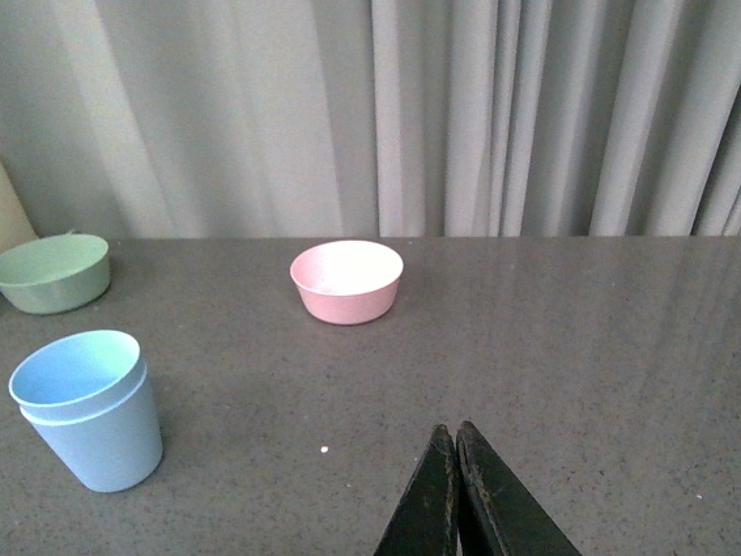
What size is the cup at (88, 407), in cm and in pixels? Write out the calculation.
Actual size ≈ 11.3 cm
Endpoints: (62, 338), (120, 489)
Apparent size = √((120 - 62)² + (489 - 338)²) = 162 px
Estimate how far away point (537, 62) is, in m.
0.569
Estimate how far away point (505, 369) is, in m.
0.479
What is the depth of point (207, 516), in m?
0.350
